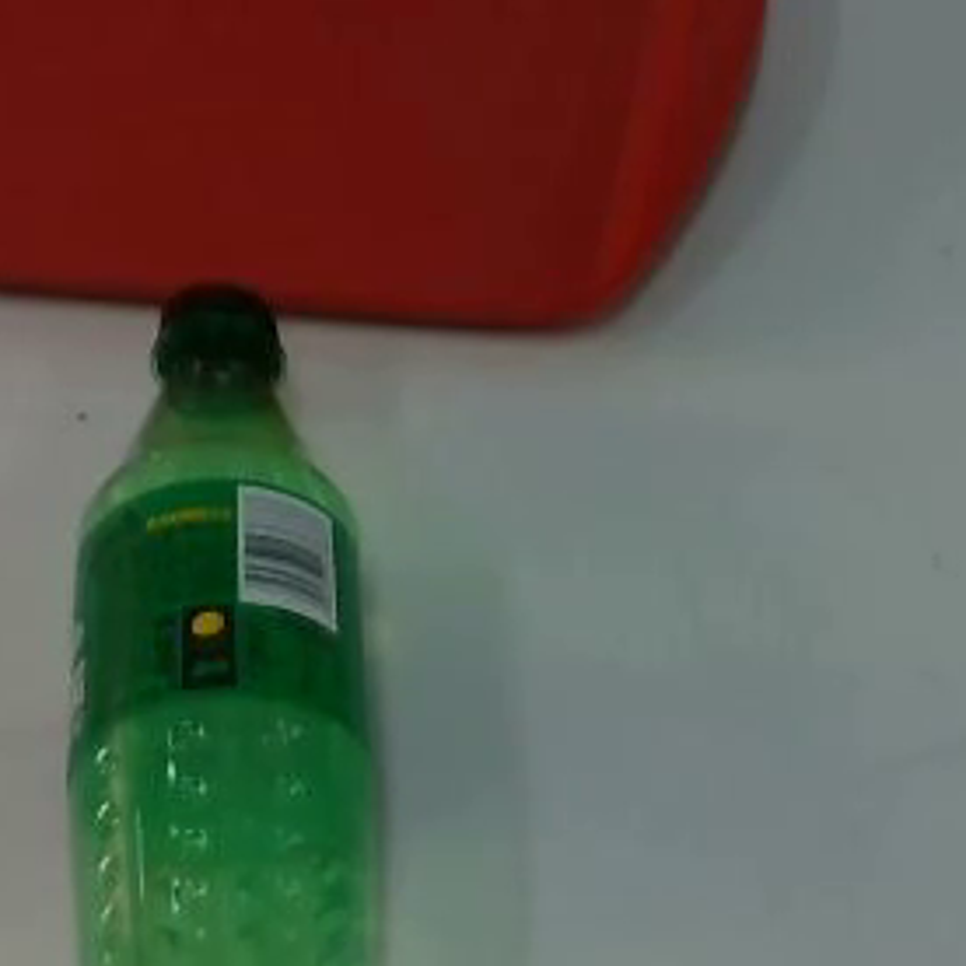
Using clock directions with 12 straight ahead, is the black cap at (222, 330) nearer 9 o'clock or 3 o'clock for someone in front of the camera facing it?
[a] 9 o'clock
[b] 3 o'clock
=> [b] 3 o'clock
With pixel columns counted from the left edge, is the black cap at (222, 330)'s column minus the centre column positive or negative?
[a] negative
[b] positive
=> [a] negative
